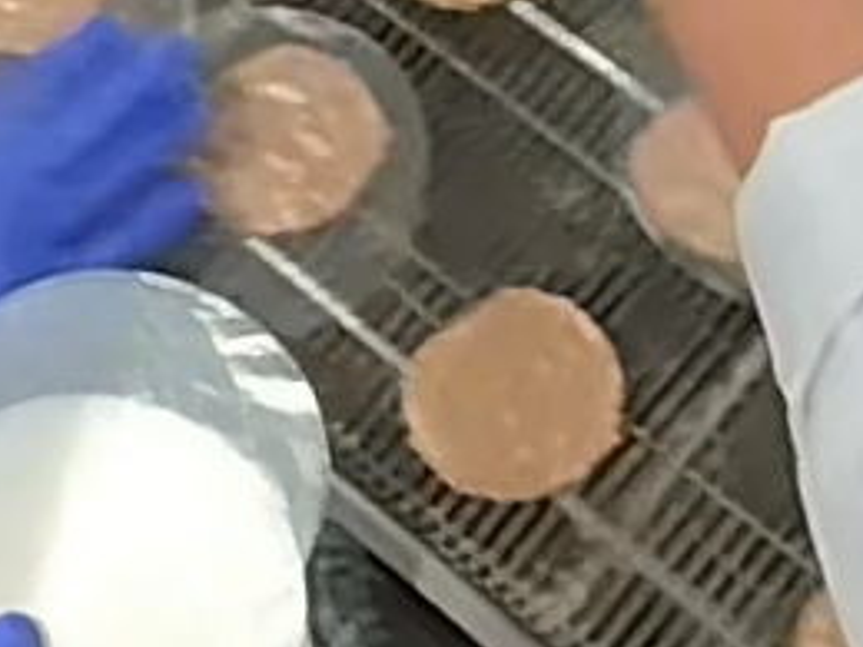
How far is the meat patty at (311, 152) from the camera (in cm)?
66.1
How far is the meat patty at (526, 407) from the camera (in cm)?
62.4
